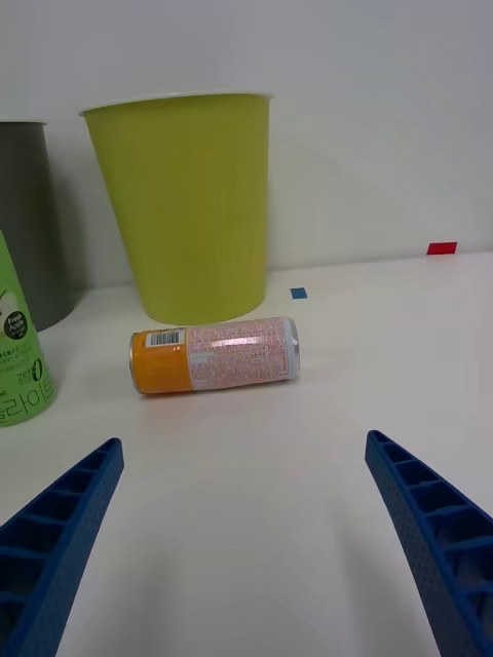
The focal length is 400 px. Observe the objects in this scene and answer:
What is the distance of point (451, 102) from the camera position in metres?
0.520

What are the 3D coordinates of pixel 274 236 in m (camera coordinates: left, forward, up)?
(-0.044, 0.592, 0.136)

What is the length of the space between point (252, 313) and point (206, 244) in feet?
0.338

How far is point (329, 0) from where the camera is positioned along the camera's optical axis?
465 millimetres

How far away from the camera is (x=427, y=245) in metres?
0.611

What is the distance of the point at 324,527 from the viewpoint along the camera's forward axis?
0.702 ft

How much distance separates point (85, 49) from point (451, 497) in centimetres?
58.3

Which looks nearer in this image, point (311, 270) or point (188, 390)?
point (188, 390)

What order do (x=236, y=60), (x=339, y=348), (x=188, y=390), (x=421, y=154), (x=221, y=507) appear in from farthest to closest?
(x=421, y=154) > (x=236, y=60) > (x=339, y=348) > (x=188, y=390) > (x=221, y=507)

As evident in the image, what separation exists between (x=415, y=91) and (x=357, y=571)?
555 mm

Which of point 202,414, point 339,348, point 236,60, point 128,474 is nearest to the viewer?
point 128,474

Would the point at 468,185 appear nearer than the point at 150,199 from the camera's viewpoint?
No

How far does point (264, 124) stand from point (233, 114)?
5.3 centimetres

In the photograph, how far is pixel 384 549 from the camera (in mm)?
199

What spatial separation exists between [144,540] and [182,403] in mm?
123

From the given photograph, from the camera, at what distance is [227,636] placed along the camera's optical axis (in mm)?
171

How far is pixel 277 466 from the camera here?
25.6 cm

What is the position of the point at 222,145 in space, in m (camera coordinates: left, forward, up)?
(0.021, 0.373, 0.172)

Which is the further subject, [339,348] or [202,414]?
[339,348]

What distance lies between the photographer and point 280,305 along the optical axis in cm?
49.3

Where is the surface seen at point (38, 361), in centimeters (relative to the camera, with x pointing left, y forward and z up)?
(16.6, 32.3, -2.6)

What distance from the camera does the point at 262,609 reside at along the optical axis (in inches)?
7.05

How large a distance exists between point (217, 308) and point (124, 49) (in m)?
0.332
